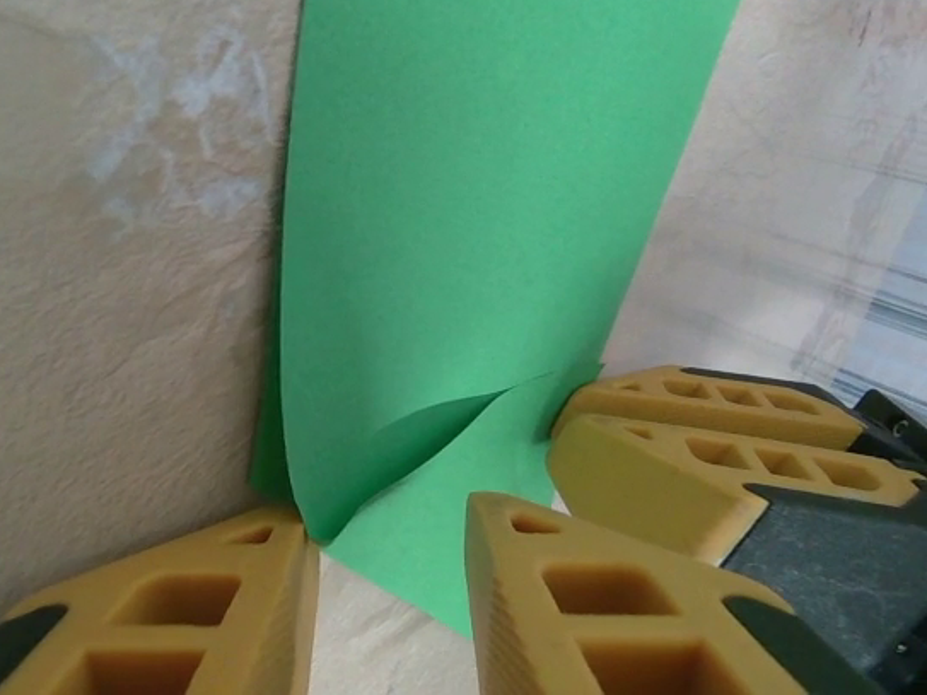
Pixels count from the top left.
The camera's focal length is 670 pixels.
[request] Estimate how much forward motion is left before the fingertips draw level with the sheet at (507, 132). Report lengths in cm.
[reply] 2.8 centimeters.
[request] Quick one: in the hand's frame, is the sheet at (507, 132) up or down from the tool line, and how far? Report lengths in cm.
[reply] 4.9 centimeters up.
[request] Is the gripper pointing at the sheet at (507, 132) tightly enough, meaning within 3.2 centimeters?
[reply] No.
